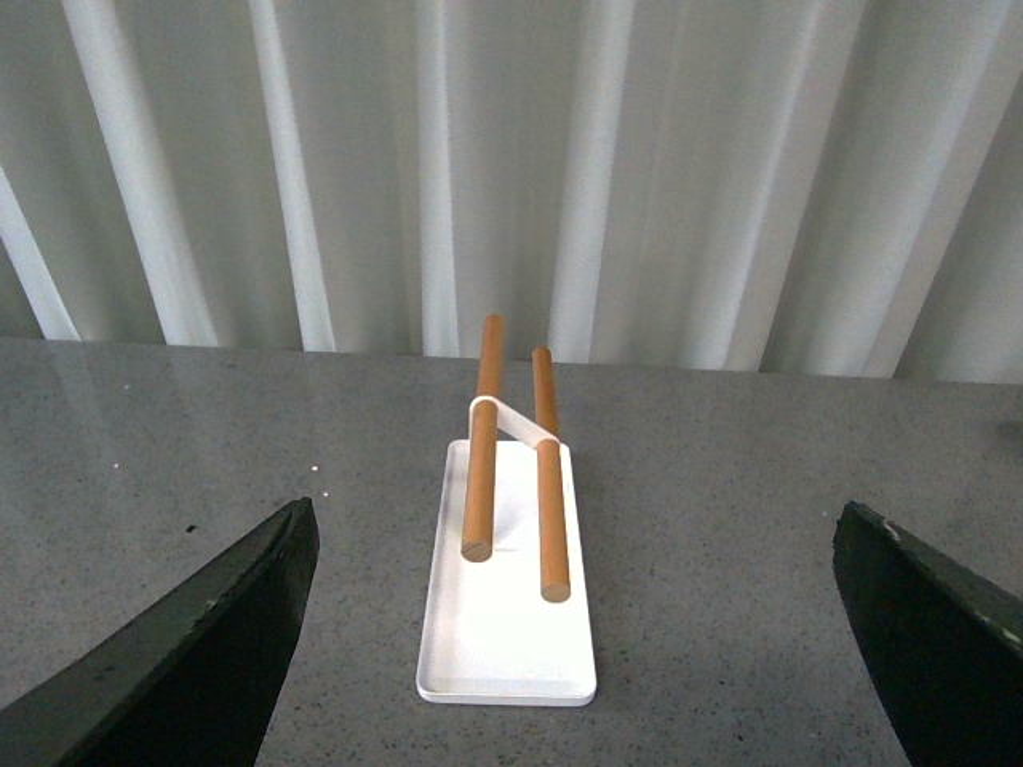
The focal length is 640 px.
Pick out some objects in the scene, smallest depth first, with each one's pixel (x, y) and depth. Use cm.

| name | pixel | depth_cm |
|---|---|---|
| brown wooden rod | [555, 582] | 29.4 |
| brown wooden rod | [478, 518] | 31.0 |
| white strap | [512, 422] | 40.7 |
| white rectangular tray | [489, 636] | 40.8 |

